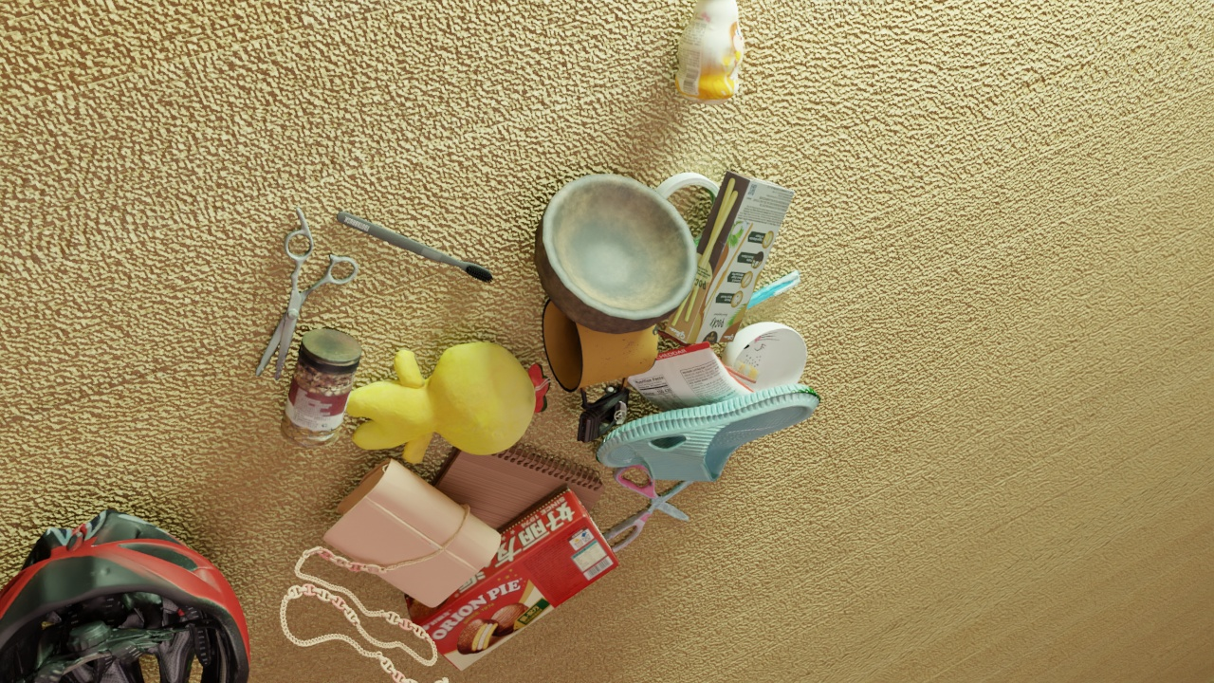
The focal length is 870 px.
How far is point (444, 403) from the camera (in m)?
0.849
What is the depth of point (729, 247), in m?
0.946
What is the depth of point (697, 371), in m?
0.999
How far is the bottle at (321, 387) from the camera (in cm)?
83.3
